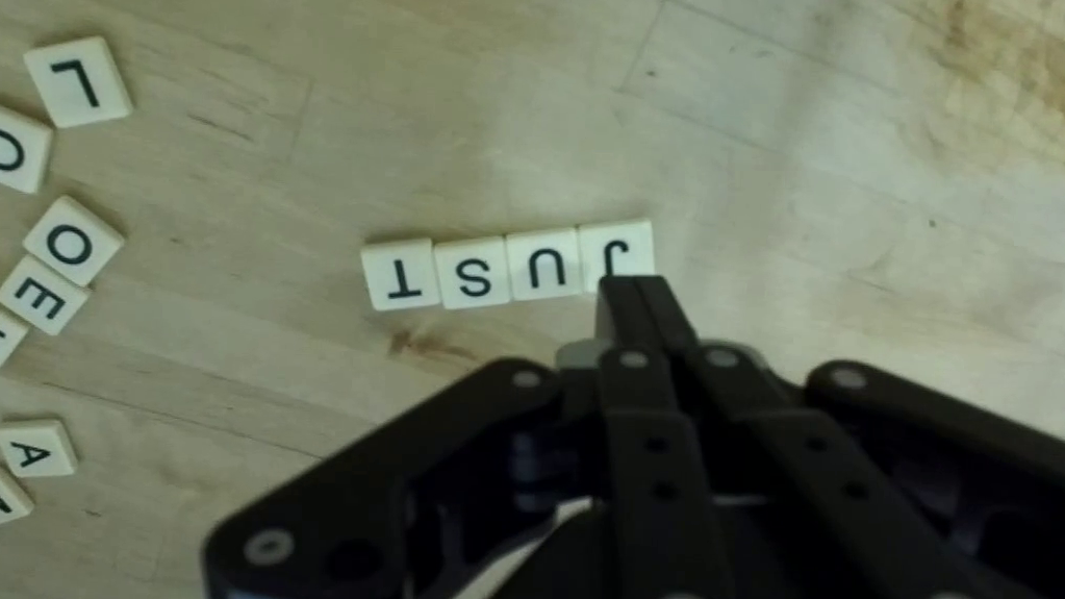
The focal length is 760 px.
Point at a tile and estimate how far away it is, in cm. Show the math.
Position in the image: (399, 275)
Edge pixels: (366, 279), (435, 270)
Span in the image = sqrt((435 - 366)**2 + (279 - 270)**2) = 70 px
Physical span ~ 1.8 cm
Depth = focal length * physical span / span in the image = 760 * 1.8 / 70 = 19.5 cm
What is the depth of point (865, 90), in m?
0.18
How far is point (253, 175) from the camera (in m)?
0.19
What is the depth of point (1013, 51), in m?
0.17
